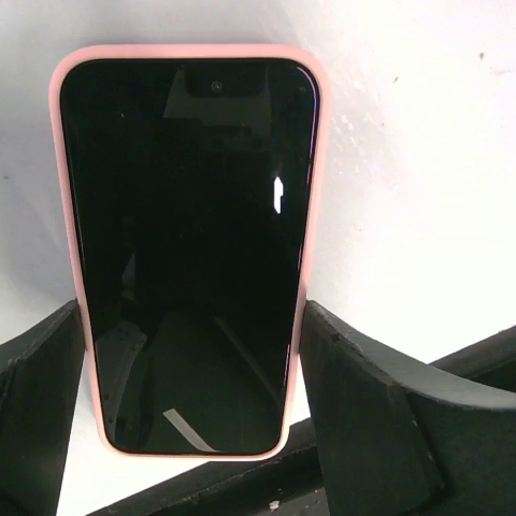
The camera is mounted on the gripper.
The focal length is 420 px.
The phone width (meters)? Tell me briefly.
Edge to edge, the phone spans 0.075 meters.

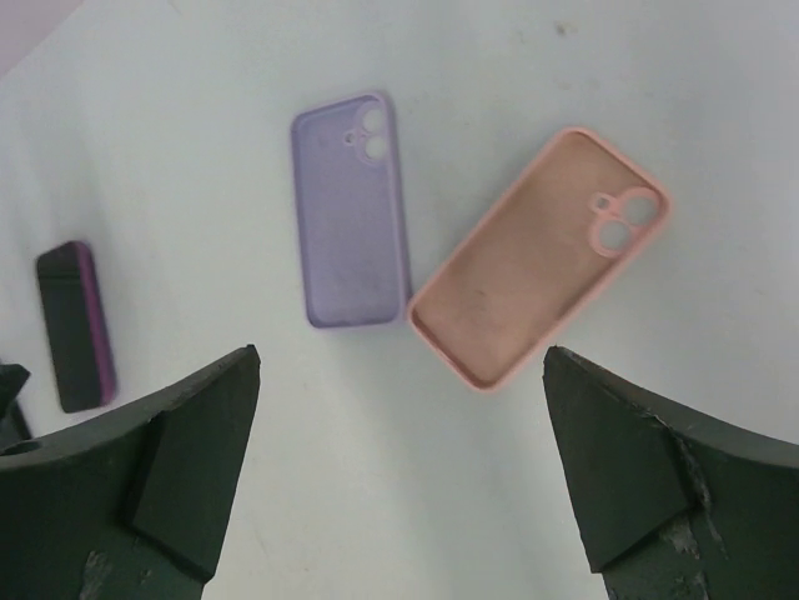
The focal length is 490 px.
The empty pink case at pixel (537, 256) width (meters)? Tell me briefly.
Edge to edge, the empty pink case at pixel (537, 256) spans 0.075 meters.

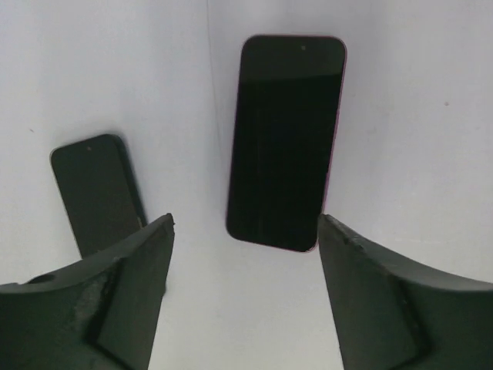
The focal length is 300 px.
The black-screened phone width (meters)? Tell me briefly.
Edge to edge, the black-screened phone spans 0.070 meters.

